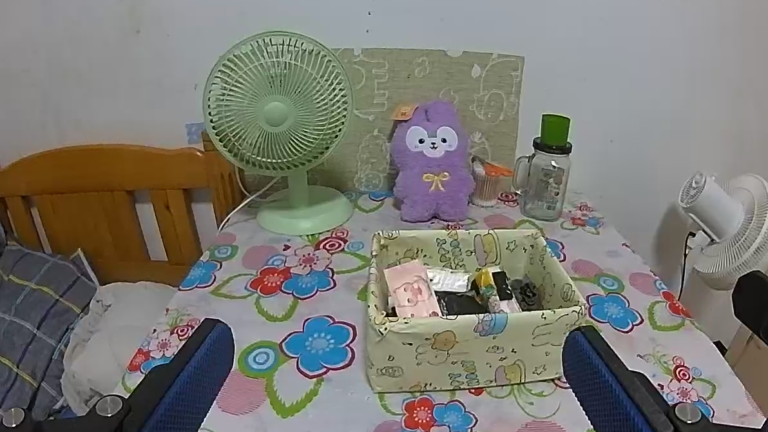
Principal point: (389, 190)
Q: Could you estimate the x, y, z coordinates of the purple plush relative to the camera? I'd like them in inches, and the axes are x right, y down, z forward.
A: (2.5, -2.9, 26.2)
